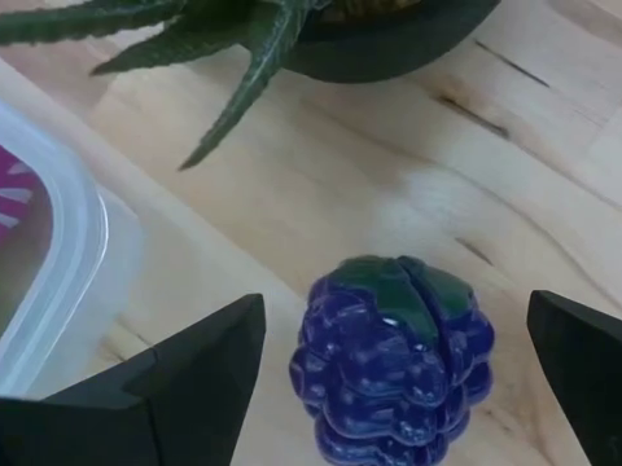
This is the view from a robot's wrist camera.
does the gripper need to shift right to line up with the leafy plant
[1] Yes
[2] No
[2]
how far is the leafy plant off the gripper line vertically in the hand cam
[1] down 64 millimeters
[2] up 64 millimeters
[2]
